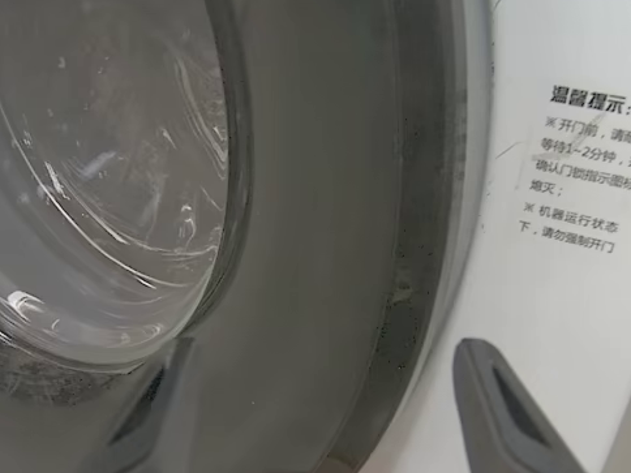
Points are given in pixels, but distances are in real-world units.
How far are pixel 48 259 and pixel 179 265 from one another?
0.368 feet

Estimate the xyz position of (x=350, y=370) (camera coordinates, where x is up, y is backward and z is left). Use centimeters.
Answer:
(-5.0, -22.9, -1.2)

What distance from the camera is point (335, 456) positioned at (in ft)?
0.816

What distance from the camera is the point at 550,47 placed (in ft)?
0.644

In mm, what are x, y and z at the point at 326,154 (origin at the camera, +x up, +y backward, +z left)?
(25, -207, -3)

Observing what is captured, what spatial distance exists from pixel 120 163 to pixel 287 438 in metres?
0.210

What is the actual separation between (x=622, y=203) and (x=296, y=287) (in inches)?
4.35

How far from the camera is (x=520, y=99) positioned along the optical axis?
205 millimetres

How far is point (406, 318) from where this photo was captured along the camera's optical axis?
0.211 meters

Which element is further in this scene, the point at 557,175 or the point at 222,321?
the point at 222,321

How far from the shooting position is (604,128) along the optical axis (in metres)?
0.196

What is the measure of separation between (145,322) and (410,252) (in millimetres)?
224

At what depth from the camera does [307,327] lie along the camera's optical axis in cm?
23.5

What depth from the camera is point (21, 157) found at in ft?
1.450

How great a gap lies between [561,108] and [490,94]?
0.90 inches

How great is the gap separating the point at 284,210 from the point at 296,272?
0.076ft

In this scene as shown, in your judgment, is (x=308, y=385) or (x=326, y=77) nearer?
(x=326, y=77)

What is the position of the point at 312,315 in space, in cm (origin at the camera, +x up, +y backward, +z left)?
(-3.0, -23.2, 0.2)

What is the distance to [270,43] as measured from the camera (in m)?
0.208

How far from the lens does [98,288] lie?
0.415 meters

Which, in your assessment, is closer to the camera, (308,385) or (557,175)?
(557,175)
